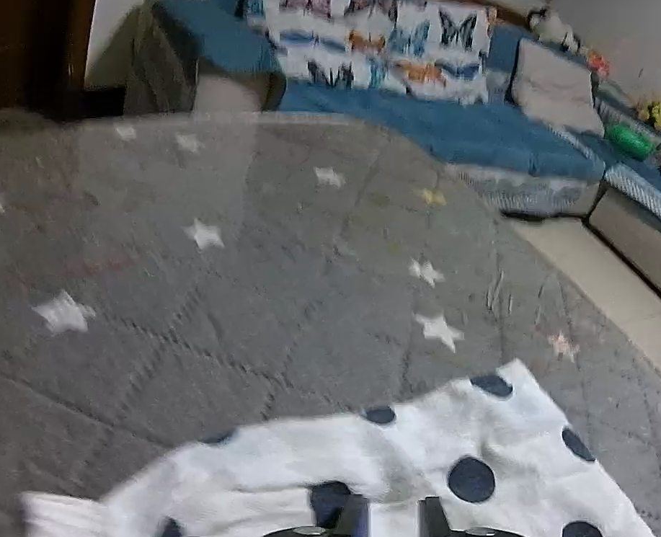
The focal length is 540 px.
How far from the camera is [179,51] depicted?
1305 millimetres

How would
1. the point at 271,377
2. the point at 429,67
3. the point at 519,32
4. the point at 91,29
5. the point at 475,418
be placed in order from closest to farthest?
the point at 475,418 → the point at 271,377 → the point at 91,29 → the point at 429,67 → the point at 519,32

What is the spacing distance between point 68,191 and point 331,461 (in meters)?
0.254

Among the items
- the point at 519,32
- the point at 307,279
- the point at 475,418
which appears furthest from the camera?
the point at 519,32

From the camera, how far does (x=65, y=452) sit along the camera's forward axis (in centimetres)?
17.6

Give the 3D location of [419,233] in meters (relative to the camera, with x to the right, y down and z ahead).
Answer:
(0.062, -0.025, 0.378)

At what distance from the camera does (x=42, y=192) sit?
0.307 meters

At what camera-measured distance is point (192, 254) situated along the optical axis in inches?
11.46

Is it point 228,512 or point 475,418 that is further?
point 475,418

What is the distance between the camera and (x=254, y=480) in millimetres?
145

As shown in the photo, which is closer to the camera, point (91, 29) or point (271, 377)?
point (271, 377)

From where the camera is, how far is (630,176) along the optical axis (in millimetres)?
2178

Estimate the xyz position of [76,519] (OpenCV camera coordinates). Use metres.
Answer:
(-0.063, 0.056, 0.109)

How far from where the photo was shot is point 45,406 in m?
0.189

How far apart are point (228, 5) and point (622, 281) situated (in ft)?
6.273

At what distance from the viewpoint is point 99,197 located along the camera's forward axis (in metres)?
0.316

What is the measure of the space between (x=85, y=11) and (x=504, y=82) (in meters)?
1.931

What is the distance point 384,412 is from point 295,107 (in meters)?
1.423

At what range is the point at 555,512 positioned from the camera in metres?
0.177

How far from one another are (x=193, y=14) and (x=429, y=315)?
1437 millimetres

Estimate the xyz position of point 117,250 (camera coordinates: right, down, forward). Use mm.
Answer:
(-116, -14, 278)

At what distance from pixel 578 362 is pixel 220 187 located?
0.259 m

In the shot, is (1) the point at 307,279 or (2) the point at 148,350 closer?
(2) the point at 148,350
